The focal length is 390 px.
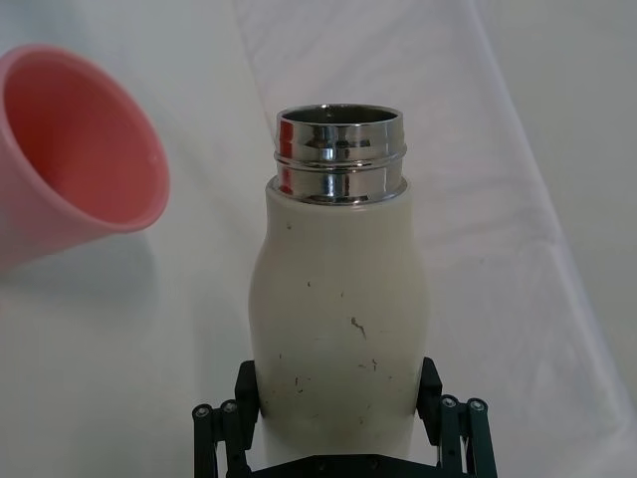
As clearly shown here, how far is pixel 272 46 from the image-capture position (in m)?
0.564

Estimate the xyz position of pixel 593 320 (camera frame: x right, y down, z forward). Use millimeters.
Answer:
(294, 81, 420)

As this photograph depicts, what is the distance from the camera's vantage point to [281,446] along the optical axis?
15.0cm

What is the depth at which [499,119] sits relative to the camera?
44.5 cm

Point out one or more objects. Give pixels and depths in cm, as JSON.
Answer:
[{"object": "thermos", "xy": [338, 300], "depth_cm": 11.9}, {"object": "cup lid", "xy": [81, 169], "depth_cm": 17.3}]

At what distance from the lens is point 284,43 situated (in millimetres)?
556

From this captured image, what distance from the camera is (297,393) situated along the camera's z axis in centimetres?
13.6

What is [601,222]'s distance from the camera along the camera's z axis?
47.1 cm

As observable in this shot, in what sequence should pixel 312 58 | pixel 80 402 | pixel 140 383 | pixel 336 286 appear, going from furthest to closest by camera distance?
pixel 312 58 → pixel 140 383 → pixel 80 402 → pixel 336 286

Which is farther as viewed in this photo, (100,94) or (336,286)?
(100,94)

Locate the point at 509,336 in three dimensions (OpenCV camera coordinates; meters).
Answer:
(0.209, 0.102, 0.436)

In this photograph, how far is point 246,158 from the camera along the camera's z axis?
44.4 cm

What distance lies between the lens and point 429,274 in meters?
0.470

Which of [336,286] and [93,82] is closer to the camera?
[336,286]

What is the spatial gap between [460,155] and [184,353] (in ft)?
1.211

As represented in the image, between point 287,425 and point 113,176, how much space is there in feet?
0.414

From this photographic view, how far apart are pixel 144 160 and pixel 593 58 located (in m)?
0.546
